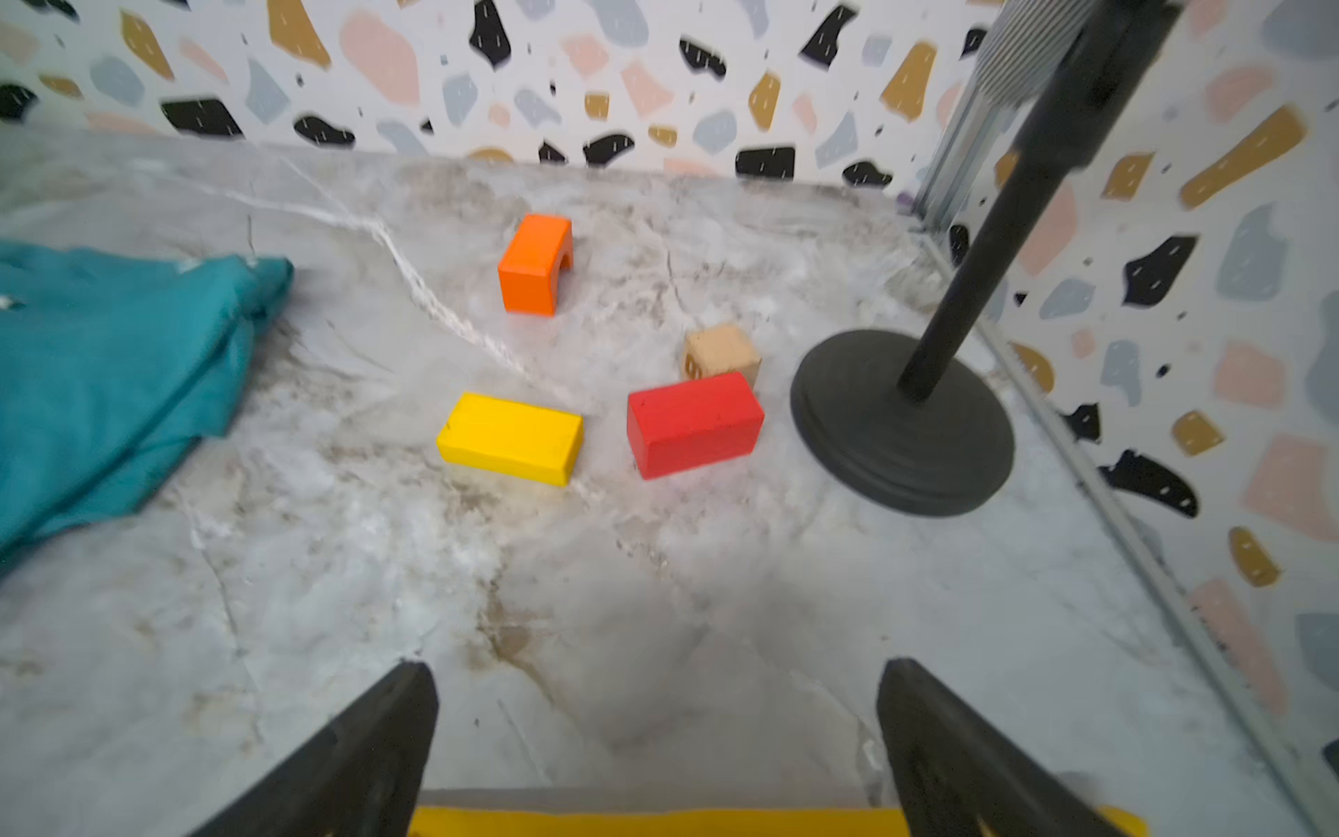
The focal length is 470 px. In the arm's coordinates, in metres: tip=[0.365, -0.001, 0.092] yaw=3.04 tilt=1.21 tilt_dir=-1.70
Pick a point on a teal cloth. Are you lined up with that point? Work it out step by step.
Teal cloth: pixel (127, 338)
Going straight down, the gripper lands at: (646, 760)
Gap right in the picture ≈ -0.253 m
Gap up in the picture ≈ 0.147 m
Picture right, in the arm's axes = (cos(yaw), sin(yaw)) = (cos(3.04), sin(3.04)) = (-0.995, 0.101)
Picture up, in the arm's axes = (-sin(yaw), cos(yaw)) = (-0.101, -0.995)
Move = gap right × picture right + gap up × picture up = -0.253 × (-0.995, 0.101) + 0.147 × (-0.101, -0.995) = (0.237, -0.172) m
Goal = tip + move = (0.365, -0.001) + (0.237, -0.172) = (0.602, -0.173) m
Distance to move = √(0.237² + (-0.172)²) = 0.293 m
Lined up (within 0.02 m)? 0.293 ≥ 0.02, so no
